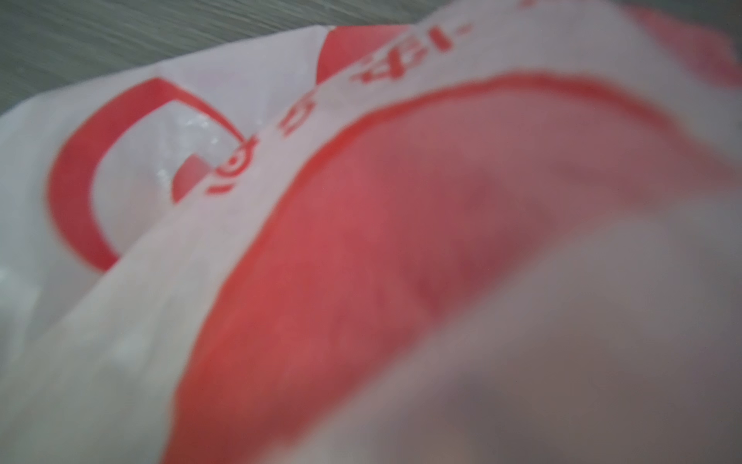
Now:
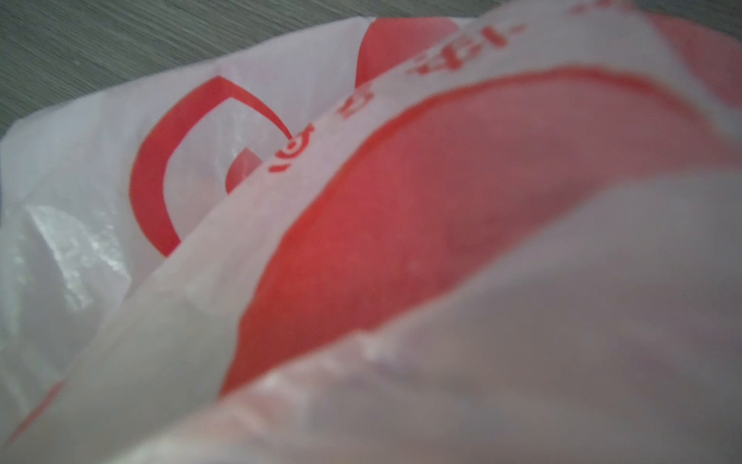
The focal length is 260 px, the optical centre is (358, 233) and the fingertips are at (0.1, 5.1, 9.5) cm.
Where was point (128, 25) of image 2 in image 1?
[69, 26]
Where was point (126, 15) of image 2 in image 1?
[67, 16]
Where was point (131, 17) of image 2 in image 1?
[72, 17]
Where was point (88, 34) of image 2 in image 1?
[29, 39]
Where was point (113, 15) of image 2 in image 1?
[51, 17]
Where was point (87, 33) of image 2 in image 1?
[28, 38]
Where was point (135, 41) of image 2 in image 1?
[79, 42]
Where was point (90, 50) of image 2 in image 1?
[32, 55]
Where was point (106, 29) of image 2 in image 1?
[46, 32]
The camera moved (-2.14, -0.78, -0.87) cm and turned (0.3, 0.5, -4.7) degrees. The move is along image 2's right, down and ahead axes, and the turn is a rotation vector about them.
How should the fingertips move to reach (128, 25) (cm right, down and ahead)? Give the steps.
In image 1: (69, 26)
Lens distortion: small
Corrected for the turn = (69, 26) rotated by (-0.3, -0.5, 4.7) degrees = (83, 3)
Shift in x = 83 − 128 = -45 px
Pixels from centre = 83 − 358 = -275 px
Depth = (focal length × move right − pixels from centre × move ahead) / shift = (260 × (-2.14) − (-275) × (-0.87)) / (-45) = (-556.4 − 239.25) / (-45) = -795.65 / (-45) = 17.7 cm
Right of the camera ≈ -15.7 cm
Down from the camera ≈ -13.3 cm
From the fingertips = (right, down, depth) − fingertips = (-15.7, -13.3, 17.7) − (0.1, 5.1, 9.5) = (-15.8, -18.4, 8.2) cm
Would the fingertips close on that exact spot? no
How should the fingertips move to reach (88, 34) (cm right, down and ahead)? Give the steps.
In image 1: (29, 39)
Lens distortion: small
Corrected for the turn = (29, 39) rotated by (-0.3, -0.5, 4.7) degrees = (42, 12)
Shift in x = 42 − 88 = -46 px
Pixels from centre = 42 − 358 = -316 px
Depth = (focal length × move right − pixels from centre × move ahead) / shift = (260 × (-2.14) − (-316) × (-0.87)) / (-46) = (-556.4 − 274.92) / (-46) = -831.32 / (-46) = 18.1 cm
Right of the camera ≈ -18.9 cm
Down from the camera ≈ -13.0 cm
From the fingertips = (right, down, depth) − fingertips = (-18.9, -13.0, 18.1) − (0.1, 5.1, 9.5) = (-19.0, -18.1, 8.6) cm
Would the fingertips close on that exact spot? no
